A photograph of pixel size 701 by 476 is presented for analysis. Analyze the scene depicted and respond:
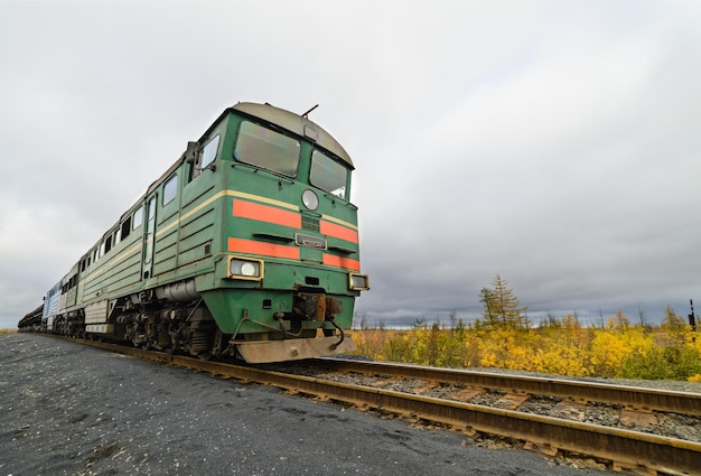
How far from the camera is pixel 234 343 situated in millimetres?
4891

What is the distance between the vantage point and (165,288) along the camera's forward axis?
6.67 m

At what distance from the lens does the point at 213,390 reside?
461 cm

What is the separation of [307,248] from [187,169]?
2.80 m

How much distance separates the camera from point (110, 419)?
3.62 meters

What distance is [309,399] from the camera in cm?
420

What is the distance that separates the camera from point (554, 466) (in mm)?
2363

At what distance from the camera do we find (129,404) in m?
4.11

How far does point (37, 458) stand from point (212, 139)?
4512 mm

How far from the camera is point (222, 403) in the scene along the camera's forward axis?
3.98 metres

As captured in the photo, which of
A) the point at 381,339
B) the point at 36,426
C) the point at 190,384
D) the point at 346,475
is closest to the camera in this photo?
the point at 346,475

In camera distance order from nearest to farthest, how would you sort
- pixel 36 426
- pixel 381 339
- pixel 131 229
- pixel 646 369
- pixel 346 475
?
pixel 346 475 < pixel 36 426 < pixel 646 369 < pixel 131 229 < pixel 381 339

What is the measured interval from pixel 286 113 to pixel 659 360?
8.00 m

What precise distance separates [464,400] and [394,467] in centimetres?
186

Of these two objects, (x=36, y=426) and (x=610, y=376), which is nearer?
(x=36, y=426)

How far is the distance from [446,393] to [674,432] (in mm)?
2003

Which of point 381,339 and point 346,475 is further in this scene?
point 381,339

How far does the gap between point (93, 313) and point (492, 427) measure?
1252 cm

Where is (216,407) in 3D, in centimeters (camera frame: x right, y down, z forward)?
(-145, 183, 386)

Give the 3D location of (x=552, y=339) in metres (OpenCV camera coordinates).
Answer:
(6.39, 3.22, 11.26)

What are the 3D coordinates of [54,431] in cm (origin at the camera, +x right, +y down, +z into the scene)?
(-282, 184, 339)

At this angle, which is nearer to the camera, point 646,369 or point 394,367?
point 394,367

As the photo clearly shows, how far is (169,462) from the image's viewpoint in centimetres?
252
